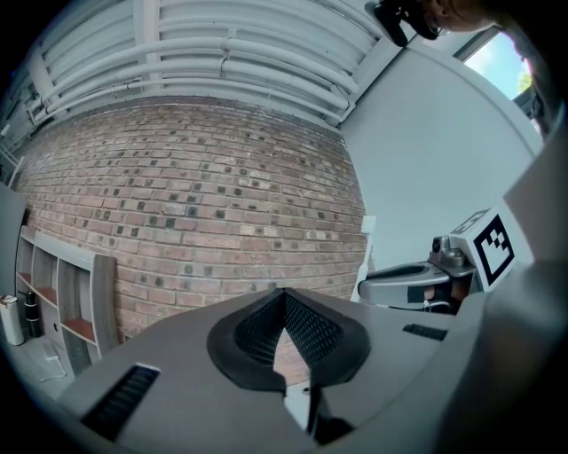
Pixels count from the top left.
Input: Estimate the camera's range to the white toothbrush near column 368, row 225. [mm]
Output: Approximately 154mm
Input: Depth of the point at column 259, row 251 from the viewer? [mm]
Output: Approximately 546mm
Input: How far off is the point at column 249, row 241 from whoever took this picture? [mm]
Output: Approximately 543mm
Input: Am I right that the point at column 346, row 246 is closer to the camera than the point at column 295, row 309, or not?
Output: No
